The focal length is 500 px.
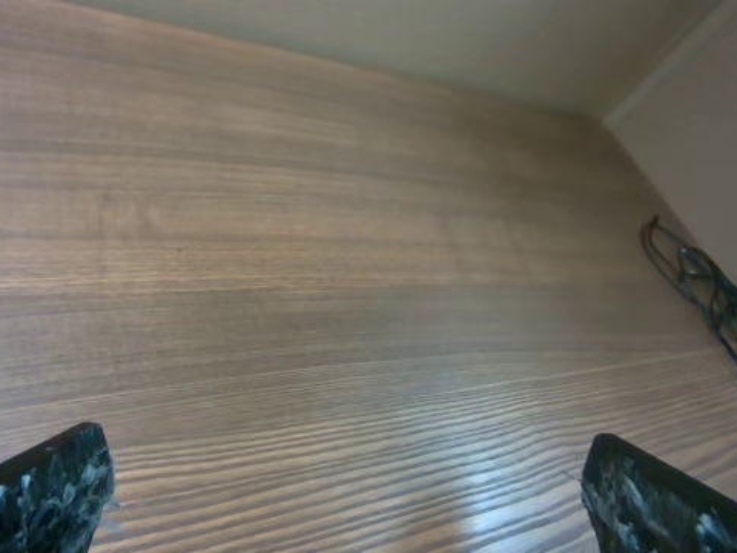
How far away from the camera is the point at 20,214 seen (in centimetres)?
37.7

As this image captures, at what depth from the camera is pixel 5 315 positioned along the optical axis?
13.04 inches

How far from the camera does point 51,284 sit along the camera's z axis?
1.170 ft

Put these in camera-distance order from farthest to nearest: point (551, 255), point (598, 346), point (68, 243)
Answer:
point (551, 255) → point (598, 346) → point (68, 243)

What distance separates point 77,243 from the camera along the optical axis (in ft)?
1.26

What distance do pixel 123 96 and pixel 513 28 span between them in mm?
594

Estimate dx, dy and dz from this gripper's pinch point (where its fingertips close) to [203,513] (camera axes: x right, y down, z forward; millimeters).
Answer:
(-103, 120, 223)

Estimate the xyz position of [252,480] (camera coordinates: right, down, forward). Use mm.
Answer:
(-81, 141, 343)

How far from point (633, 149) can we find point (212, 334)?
3.109 ft

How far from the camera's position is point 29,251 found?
0.36 meters

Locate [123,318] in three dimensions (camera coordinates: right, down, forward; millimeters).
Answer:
(-183, 32, 366)

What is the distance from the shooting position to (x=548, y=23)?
0.80 metres

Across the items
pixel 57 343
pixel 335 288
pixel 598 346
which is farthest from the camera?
pixel 598 346

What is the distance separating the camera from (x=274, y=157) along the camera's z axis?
0.54 meters

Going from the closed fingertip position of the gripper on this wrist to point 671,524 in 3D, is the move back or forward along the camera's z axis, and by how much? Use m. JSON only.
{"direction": "back", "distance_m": 0.023}

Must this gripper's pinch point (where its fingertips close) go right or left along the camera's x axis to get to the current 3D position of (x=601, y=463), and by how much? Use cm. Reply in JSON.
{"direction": "right", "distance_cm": 4.6}

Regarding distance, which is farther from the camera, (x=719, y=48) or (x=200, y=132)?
(x=719, y=48)

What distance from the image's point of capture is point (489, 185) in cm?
70.0

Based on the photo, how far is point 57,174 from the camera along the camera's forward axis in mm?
411

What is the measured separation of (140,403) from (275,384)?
99 mm

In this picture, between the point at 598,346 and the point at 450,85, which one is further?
the point at 450,85

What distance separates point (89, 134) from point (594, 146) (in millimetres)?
850

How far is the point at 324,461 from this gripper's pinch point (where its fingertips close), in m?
0.30

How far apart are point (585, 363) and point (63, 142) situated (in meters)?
0.58

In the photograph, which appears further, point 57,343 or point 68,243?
point 68,243

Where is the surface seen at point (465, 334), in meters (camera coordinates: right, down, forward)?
(0.100, 0.059, 0.515)

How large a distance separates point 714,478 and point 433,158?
498 millimetres
